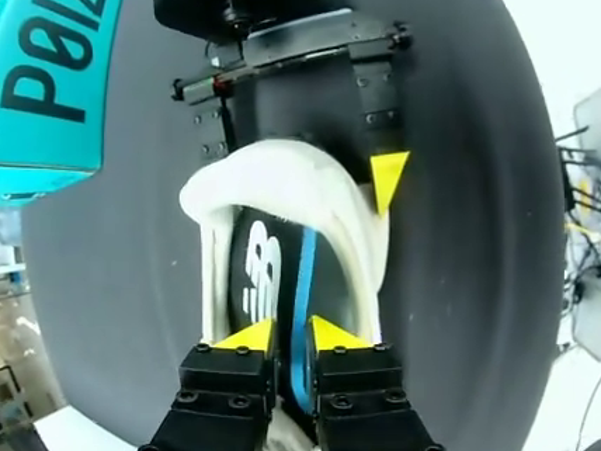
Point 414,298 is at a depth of seven inches.
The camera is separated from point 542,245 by six inches.
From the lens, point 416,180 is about seven inches away.
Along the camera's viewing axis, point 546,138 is six inches out.
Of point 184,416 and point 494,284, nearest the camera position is point 184,416.
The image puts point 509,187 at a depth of six inches.
